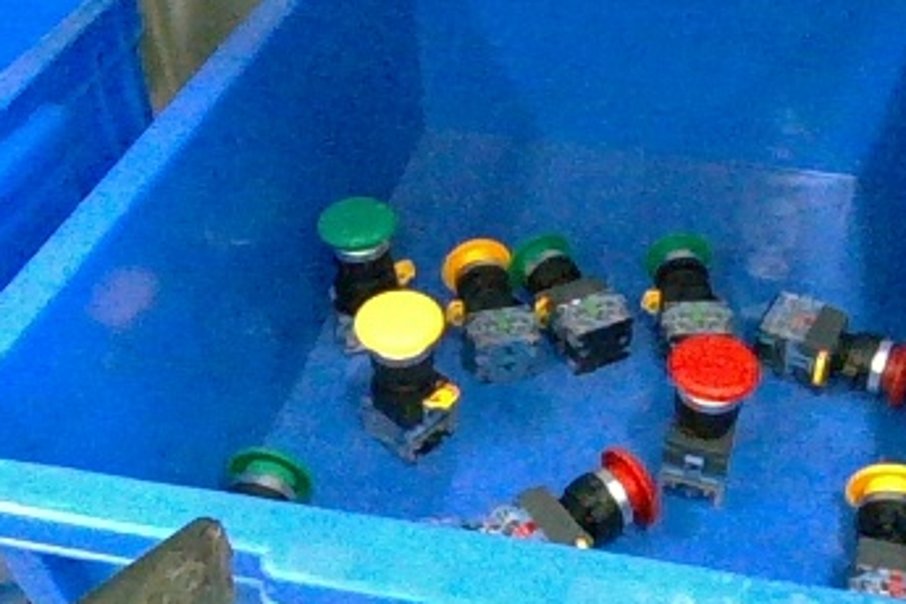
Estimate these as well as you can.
If you subtract the horizontal image position of the yellow button near <397, 324> from that of the red button near <712, 374>, measured from the left edge, is the result positive?
Answer:
yes
If the yellow button near <397, 324> were moved slightly rightward in the frame, would it get farther from the red button near <712, 374> in the image?
Answer:
no
